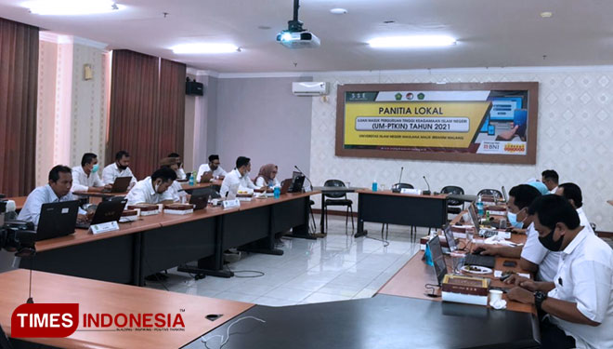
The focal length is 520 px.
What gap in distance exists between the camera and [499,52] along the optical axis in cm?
720

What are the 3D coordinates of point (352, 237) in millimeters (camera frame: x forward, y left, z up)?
(7715, -684, -940)

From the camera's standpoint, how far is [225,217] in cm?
536

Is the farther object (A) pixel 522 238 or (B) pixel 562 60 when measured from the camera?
(B) pixel 562 60

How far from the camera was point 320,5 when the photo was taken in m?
5.00

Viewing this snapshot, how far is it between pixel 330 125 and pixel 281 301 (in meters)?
5.66

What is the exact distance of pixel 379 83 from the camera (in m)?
9.31

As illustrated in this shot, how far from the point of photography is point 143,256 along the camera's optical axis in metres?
4.15

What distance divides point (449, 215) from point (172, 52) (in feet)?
17.2

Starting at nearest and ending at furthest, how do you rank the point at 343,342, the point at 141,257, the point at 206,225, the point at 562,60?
the point at 343,342, the point at 141,257, the point at 206,225, the point at 562,60

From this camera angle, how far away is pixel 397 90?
9164mm

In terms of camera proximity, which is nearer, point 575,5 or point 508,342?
point 508,342

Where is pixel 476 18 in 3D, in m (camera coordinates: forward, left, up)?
(5.37, -1.76, 1.62)

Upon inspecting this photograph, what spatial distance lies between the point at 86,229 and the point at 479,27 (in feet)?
14.9

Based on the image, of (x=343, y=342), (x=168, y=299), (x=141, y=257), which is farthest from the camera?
(x=141, y=257)

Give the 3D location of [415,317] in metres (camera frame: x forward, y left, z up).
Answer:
(2.17, -0.46, -0.60)

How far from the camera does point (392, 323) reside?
6.81ft

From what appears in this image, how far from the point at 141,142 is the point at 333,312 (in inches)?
286

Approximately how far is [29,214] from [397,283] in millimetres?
2910

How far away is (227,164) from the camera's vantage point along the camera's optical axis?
1051 centimetres

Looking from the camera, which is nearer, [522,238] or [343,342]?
[343,342]

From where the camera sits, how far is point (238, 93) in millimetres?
10391

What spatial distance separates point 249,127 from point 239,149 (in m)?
0.50
